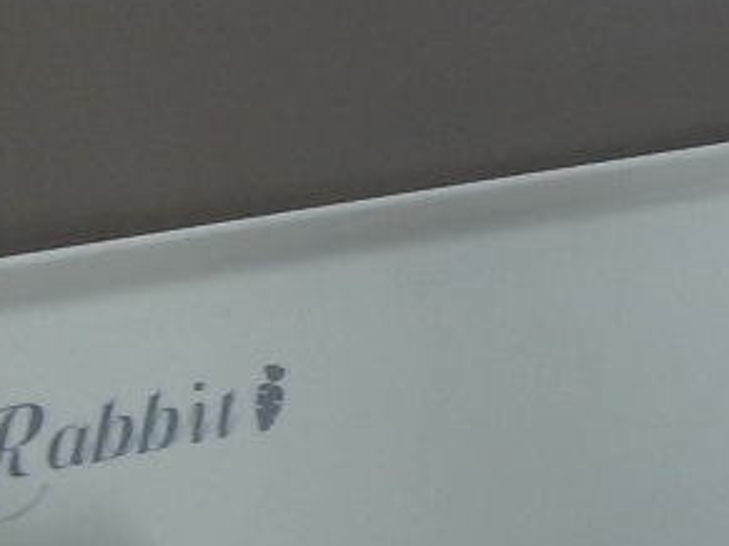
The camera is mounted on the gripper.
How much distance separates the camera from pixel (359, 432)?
The camera is 30.2cm from pixel (359, 432).
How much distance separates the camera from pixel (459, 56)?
The camera is 32.0cm from pixel (459, 56).
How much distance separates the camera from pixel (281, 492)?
The camera is 29.8cm from pixel (281, 492).
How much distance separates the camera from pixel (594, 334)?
The camera is 31.3cm from pixel (594, 334).
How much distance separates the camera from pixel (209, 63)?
The camera is 31.1cm from pixel (209, 63).
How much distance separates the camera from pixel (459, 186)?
The camera is 30.7cm from pixel (459, 186).
